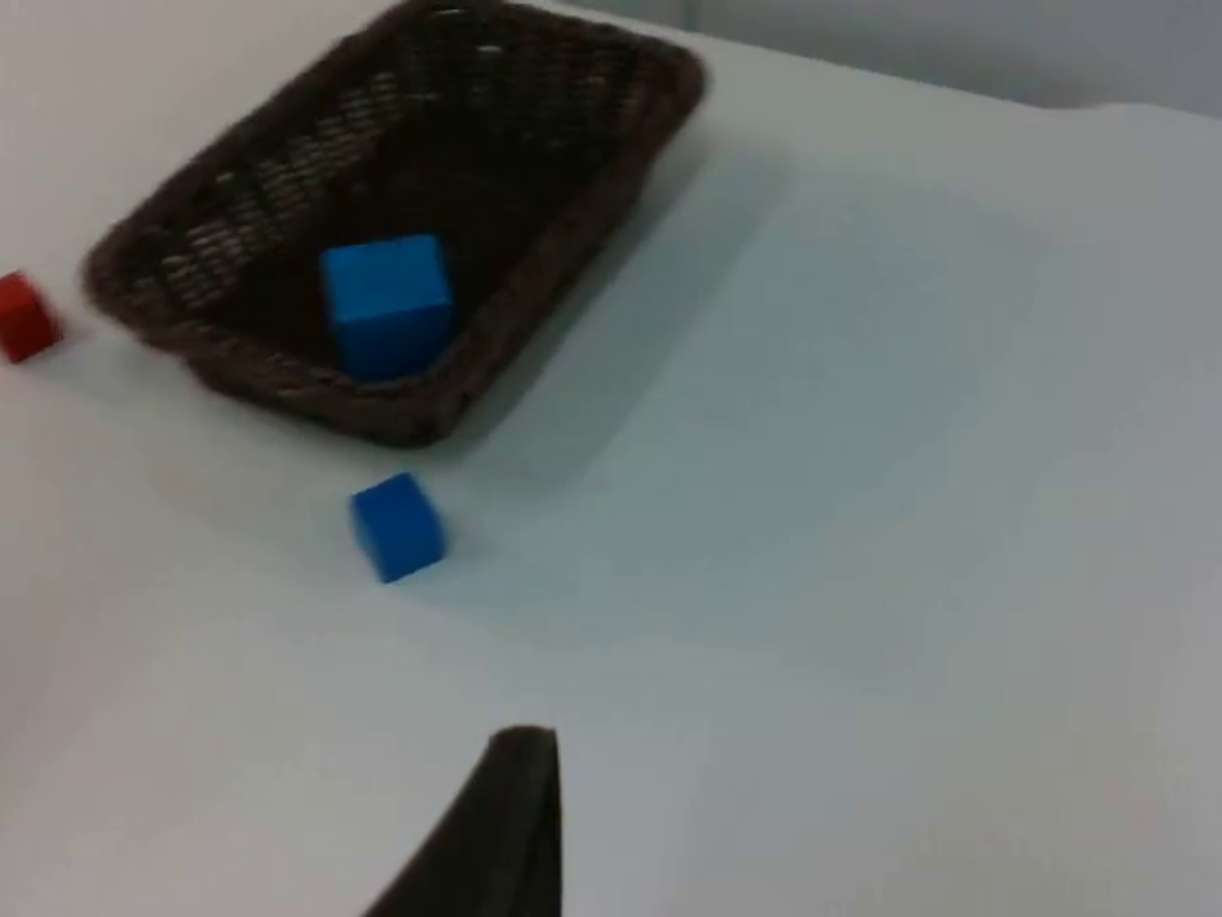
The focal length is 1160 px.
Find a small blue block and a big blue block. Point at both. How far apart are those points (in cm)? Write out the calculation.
Small blue block: at (401, 535), depth ≈ 46.9 cm
Big blue block: at (388, 287), depth ≈ 50.5 cm
Gap across the image ≈ 10.7 cm
Depth gap = 50.5 − 46.9 = 3.6 cm
Distance = √(gap across the image² + depth gap²) = √(10.7² + 3.6²) = 11.3 cm
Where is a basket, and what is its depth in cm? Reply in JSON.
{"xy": [489, 125], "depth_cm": 68.2}
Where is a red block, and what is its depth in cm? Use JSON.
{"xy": [31, 329], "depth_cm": 57.3}
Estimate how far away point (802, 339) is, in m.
0.575
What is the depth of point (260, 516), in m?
0.508
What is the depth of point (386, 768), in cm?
42.6
